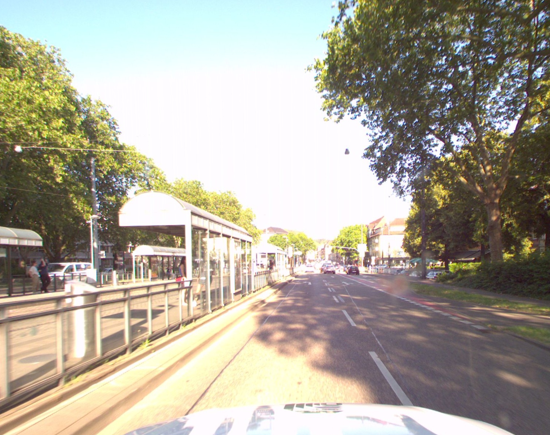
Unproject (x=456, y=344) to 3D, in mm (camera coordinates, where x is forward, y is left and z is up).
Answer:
(6272, -3472, -2362)

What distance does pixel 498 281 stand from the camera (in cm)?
1689

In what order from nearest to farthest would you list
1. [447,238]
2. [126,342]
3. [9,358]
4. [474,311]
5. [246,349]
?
[9,358], [126,342], [246,349], [474,311], [447,238]

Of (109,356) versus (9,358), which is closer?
(9,358)

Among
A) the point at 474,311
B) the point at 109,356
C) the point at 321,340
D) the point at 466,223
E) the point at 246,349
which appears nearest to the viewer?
the point at 109,356

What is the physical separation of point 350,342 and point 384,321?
276 centimetres

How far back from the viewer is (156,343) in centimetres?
595

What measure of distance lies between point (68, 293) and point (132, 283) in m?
24.9

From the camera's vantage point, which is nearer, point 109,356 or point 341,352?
point 109,356

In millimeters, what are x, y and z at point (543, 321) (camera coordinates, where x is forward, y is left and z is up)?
(8049, -6698, -2526)

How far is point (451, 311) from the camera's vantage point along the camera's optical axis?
35.2 feet

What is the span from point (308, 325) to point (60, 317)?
19.1 feet

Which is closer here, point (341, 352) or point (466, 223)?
point (341, 352)

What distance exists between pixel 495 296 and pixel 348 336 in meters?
9.50

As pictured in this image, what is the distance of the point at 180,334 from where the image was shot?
6.85m

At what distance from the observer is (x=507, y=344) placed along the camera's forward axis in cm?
612

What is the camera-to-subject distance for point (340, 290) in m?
20.4

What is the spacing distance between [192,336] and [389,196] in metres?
21.5

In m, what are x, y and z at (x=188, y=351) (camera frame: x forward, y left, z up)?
(5.80, 1.41, -2.18)

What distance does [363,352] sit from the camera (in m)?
5.87

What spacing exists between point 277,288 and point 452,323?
12.8 m

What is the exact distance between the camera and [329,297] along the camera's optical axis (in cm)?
1619

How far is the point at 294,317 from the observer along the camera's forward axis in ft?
32.9
